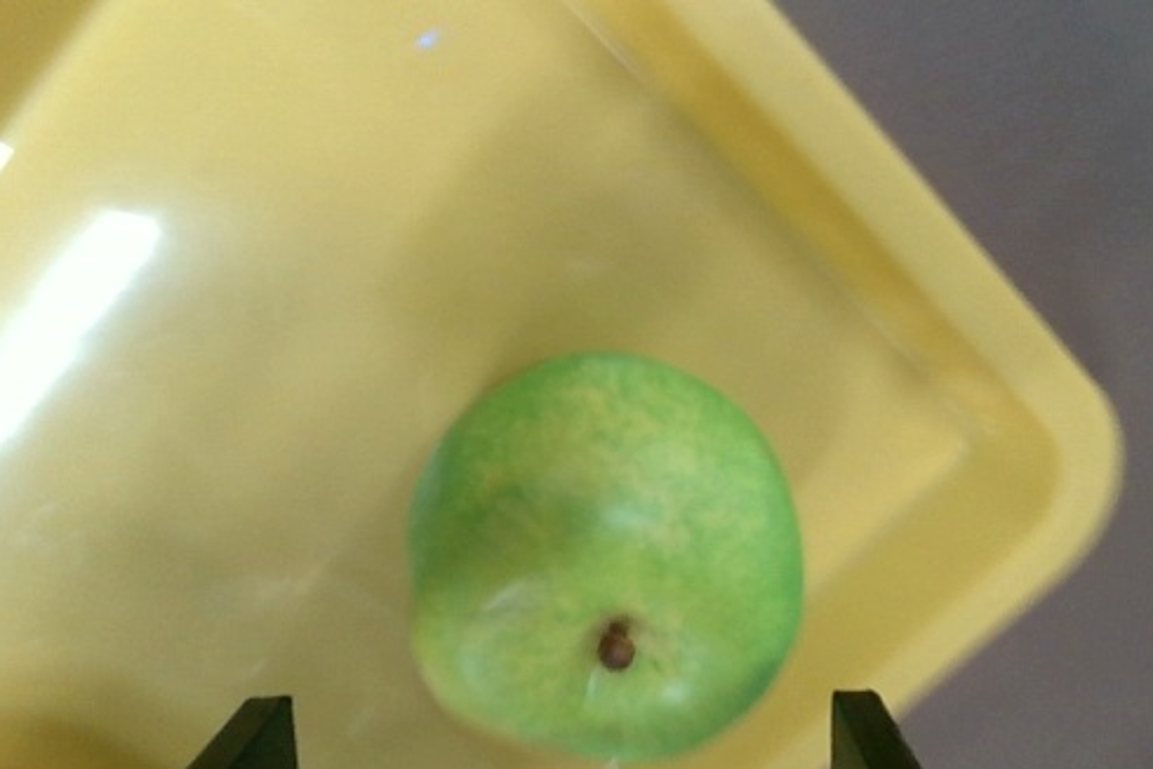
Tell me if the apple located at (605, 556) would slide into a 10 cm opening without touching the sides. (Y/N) Y
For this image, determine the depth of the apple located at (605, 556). 6.2 in from the camera.
